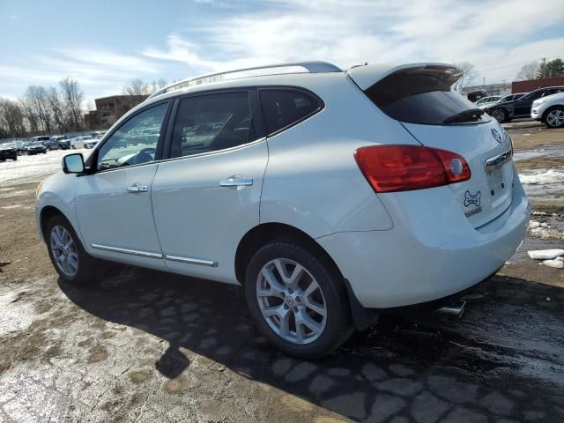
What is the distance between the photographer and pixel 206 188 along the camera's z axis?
3.12 m

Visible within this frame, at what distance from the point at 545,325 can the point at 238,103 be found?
2.60m

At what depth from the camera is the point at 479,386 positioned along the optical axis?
248cm

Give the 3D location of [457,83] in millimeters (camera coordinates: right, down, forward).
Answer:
(1296, -945, 3332)

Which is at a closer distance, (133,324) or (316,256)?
(316,256)

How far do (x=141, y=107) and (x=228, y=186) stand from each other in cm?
147

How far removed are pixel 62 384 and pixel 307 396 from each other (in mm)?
1629

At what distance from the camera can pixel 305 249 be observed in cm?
271

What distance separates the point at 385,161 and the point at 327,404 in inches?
53.3

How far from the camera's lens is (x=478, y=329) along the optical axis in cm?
311

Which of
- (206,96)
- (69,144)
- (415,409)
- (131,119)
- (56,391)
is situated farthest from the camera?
(69,144)

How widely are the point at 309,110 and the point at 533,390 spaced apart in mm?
2000

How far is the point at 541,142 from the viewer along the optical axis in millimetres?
14094

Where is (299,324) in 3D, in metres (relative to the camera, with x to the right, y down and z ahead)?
(0.11, 0.73, 2.90)

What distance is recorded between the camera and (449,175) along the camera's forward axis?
7.97 feet

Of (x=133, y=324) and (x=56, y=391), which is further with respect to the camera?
(x=133, y=324)

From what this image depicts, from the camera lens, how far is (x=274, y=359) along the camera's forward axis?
9.78 ft

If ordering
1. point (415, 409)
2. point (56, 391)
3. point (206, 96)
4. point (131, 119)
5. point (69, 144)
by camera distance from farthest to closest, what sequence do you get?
1. point (69, 144)
2. point (131, 119)
3. point (206, 96)
4. point (56, 391)
5. point (415, 409)

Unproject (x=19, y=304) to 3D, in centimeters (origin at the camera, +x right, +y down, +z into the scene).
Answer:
(-256, 91, 442)

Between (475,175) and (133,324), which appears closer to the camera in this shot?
(475,175)

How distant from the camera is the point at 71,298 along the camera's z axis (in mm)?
4469

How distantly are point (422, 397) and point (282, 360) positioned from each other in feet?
3.03

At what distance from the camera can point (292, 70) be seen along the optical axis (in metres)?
3.00
